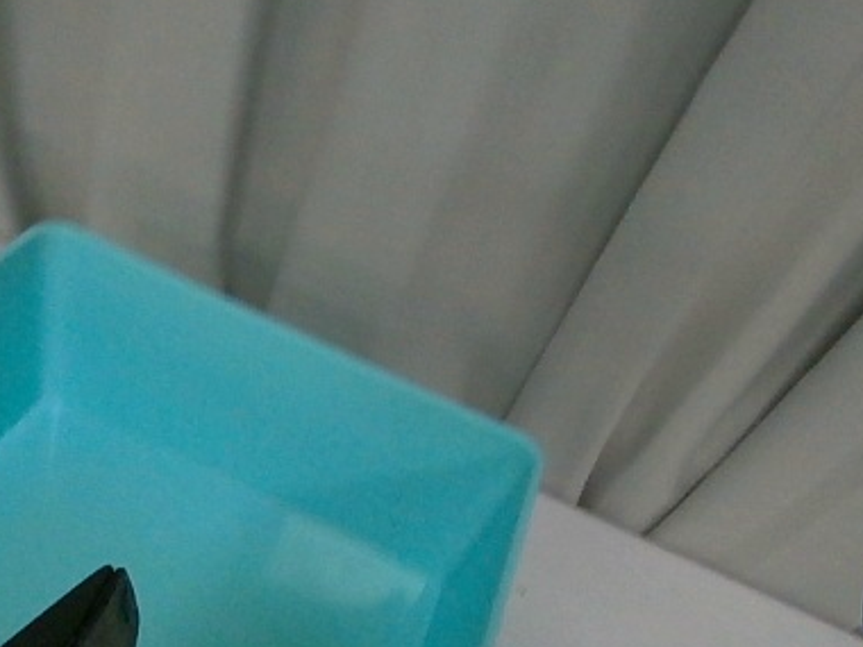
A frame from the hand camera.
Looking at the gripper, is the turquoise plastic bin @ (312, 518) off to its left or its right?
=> left
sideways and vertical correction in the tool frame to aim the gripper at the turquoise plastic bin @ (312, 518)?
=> left 54 millimeters; down 211 millimeters
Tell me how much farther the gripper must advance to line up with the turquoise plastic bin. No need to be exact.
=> 276 millimeters
